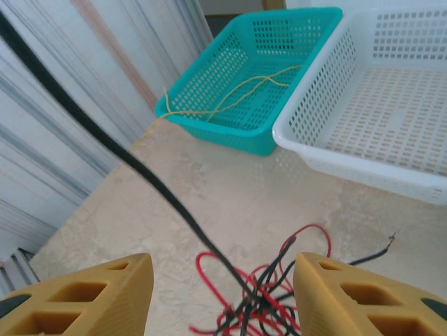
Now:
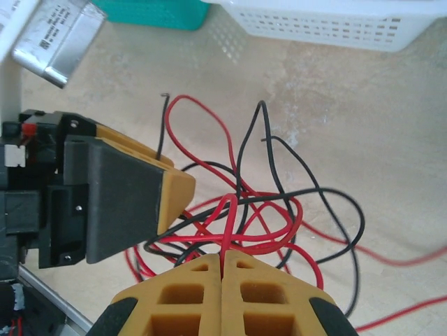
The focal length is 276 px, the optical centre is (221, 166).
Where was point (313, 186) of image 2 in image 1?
hidden
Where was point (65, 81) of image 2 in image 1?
moved
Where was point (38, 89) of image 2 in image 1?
[127, 179]
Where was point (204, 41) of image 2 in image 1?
[272, 166]
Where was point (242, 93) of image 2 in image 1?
[301, 216]
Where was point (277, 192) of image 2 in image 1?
hidden
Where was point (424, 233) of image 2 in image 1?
out of view
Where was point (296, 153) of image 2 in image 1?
hidden
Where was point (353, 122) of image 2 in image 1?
[404, 262]
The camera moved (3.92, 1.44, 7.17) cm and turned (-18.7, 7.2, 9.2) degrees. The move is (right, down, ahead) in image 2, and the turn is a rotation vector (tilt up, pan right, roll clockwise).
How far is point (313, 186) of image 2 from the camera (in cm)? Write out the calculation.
In image 1: hidden, so can't triangulate
Depth by eye ≈ 30.1 cm
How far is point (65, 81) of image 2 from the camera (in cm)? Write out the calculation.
In image 1: it moved, so can't triangulate
Depth by eye ≈ 12.7 cm
